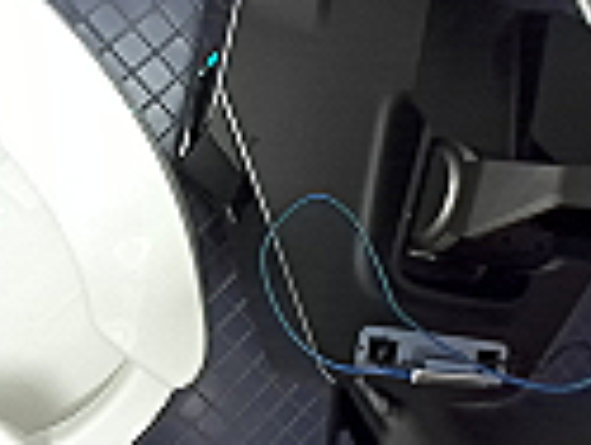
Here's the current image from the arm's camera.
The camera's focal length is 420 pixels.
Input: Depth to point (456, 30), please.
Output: Somewhere near 547 millimeters.
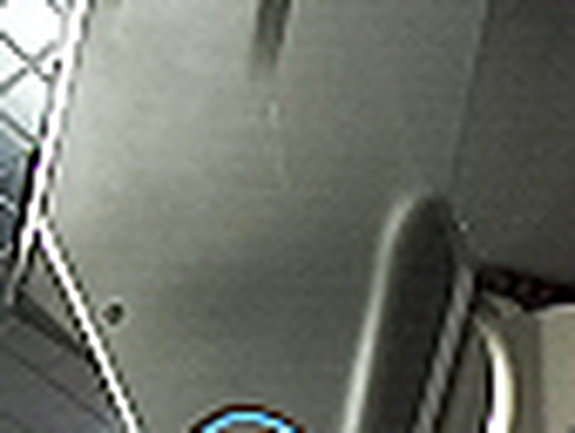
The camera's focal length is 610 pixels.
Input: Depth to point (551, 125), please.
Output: Somewhere near 442 millimeters.
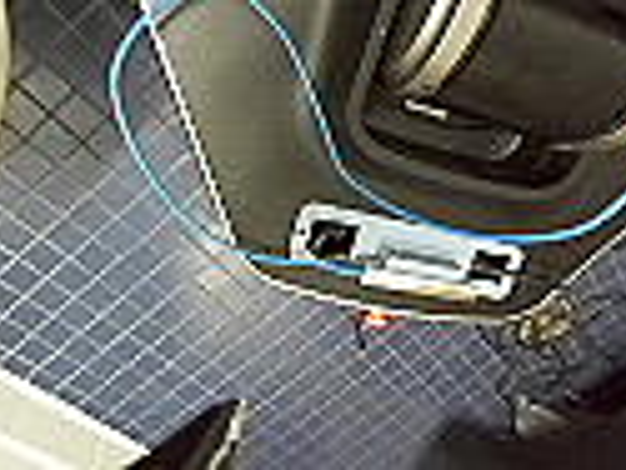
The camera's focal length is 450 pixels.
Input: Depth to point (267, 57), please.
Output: Somewhere near 325 millimeters.
